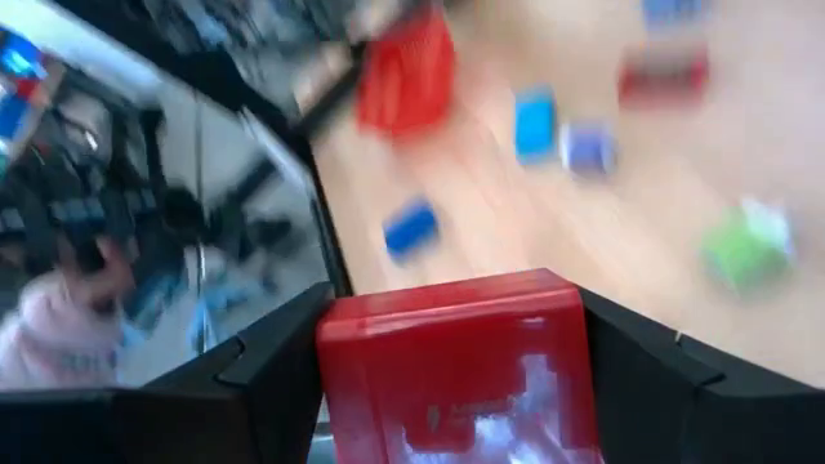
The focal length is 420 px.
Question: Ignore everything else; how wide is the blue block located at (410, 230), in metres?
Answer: Somewhere near 0.040 metres.

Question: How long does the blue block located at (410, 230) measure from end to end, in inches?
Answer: around 2.5 inches

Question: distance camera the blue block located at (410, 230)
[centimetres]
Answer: I'd say 45.4 centimetres.

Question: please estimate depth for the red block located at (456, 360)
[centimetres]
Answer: Roughly 8.1 centimetres.

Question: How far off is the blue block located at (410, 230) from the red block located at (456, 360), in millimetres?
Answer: About 374 millimetres, straight-line.

